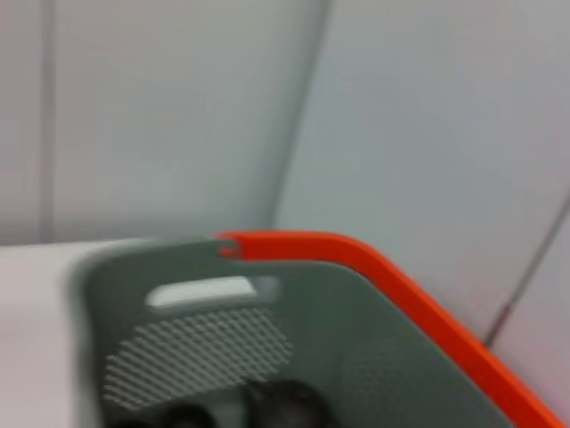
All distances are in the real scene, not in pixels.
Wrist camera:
(1) How much distance lies between point (381, 163) and point (102, 23), point to point? Round it.
Solution: About 32 centimeters apart.
(2) Camera-wise, point (133, 304) or point (165, 44), which is closer?
Solution: Point (133, 304) is closer.
(3) Quick one: depth of point (408, 322)? Round it.
Solution: Point (408, 322) sits about 42 centimeters away.
(4) Please tell me the depth of point (102, 23) as seen from the camera. Round it.
Solution: Depth: 56 centimeters.
(5) Find the depth of point (381, 163). Round it.
Solution: Roughly 57 centimeters.
(6) From where this photo was taken, how far away is point (118, 321)? Round it.
Solution: 39 centimeters, roughly.
